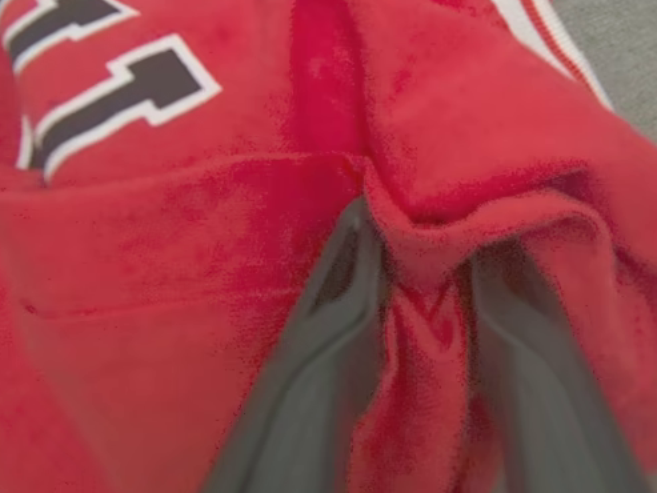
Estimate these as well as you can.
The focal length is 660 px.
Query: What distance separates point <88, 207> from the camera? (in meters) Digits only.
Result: 0.095
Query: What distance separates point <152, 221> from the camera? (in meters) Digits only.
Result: 0.094
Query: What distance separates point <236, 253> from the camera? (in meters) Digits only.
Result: 0.096
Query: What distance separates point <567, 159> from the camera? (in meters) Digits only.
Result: 0.079
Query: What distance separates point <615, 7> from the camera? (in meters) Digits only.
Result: 0.243
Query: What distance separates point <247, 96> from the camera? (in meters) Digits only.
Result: 0.101
